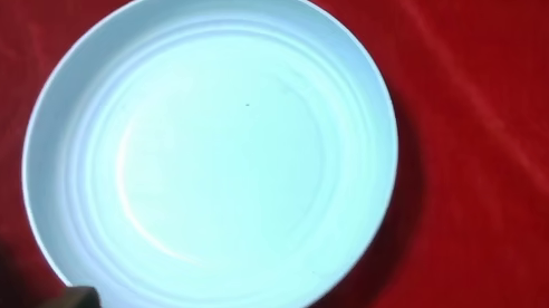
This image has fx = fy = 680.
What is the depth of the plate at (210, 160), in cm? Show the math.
True size ≈ 22.4 cm
Edge pixels: (22, 160), (397, 160)
Size in pixels = 397 − 22 = 375 px
Depth = focal length × true size ÷ size in pixels = 680 × 22.4 ÷ 375 = 40.6 cm
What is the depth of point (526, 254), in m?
0.409
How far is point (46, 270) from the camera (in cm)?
41.9
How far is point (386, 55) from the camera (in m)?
0.455
